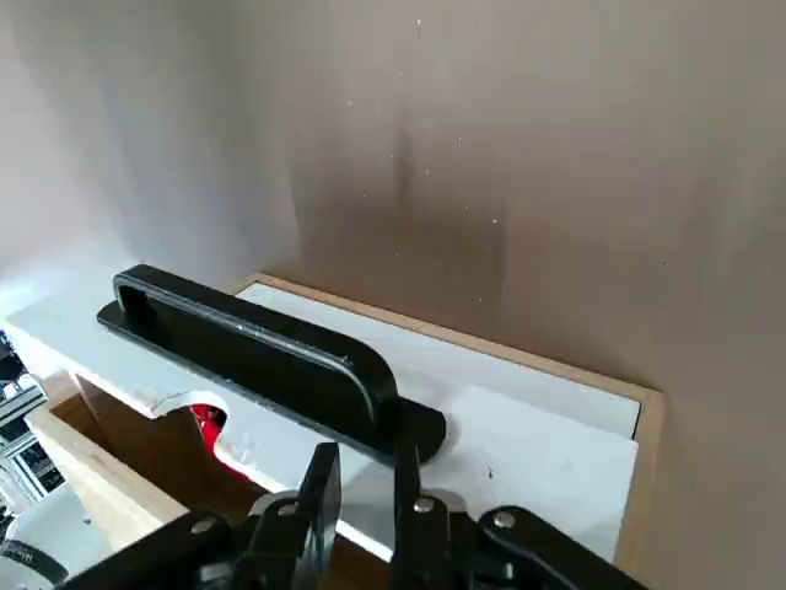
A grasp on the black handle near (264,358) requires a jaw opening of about 0.040 m.
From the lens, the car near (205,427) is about 0.255 m away.
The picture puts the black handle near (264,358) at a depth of 0.217 m.
